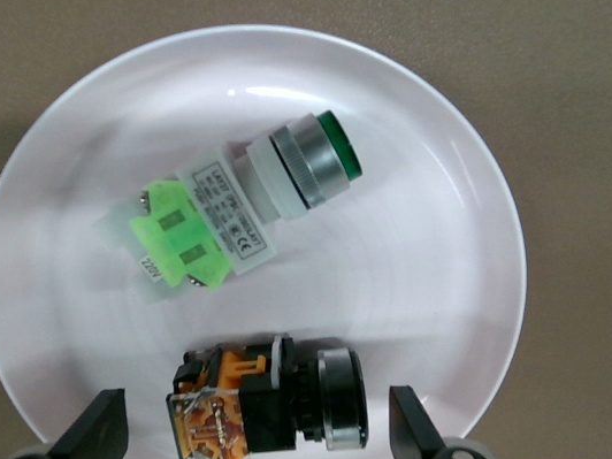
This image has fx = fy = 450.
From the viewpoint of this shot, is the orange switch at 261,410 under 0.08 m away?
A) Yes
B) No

B)

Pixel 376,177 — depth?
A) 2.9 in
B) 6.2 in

B)

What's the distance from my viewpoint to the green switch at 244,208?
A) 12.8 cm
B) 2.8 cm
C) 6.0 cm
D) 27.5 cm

A)

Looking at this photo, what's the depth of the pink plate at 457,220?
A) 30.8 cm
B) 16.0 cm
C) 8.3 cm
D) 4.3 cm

B)

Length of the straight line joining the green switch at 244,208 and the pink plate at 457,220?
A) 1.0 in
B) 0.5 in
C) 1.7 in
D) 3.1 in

D)

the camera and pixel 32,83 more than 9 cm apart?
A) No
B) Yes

B)

